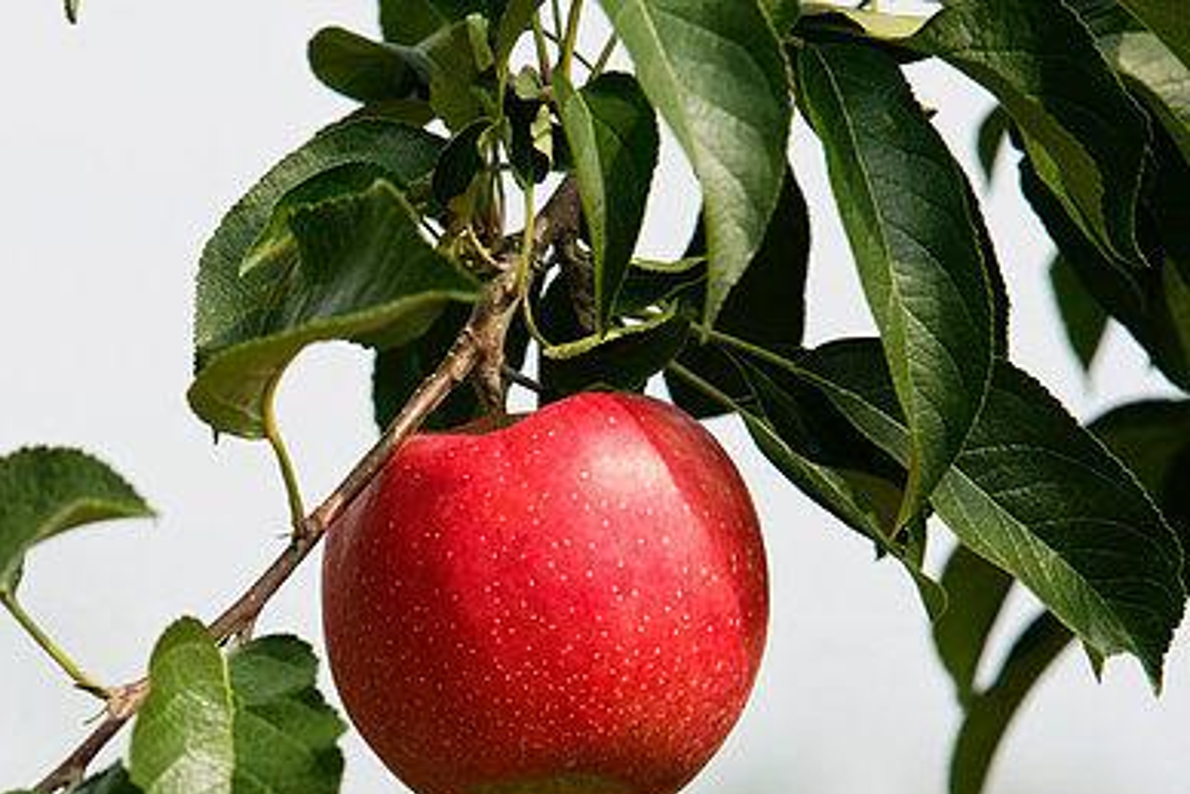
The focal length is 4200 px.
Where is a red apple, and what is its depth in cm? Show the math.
Location: (550, 611)
Endpoints: (348, 712), (752, 507)
Apparent span = √((752 - 348)² + (712 - 507)²) = 453 px
True span ≈ 8.4 cm
Distance from the camera = focal length · true span / apparent span = 4200 · 8.4 / 453 = 77.9 cm
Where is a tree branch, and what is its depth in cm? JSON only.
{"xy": [305, 531], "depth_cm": 72.3}
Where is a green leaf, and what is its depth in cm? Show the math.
Location: (909, 252)
Endpoints: (854, 44), (952, 461)
Apparent span = √((952 - 854)² + (461 - 44)²) = 428 px
True span ≈ 7.3 cm
Distance from the camera = focal length · true span / apparent span = 4200 · 7.3 / 428 = 71.6 cm
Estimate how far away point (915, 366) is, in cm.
70.6
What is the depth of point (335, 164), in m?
0.77
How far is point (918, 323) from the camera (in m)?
0.71
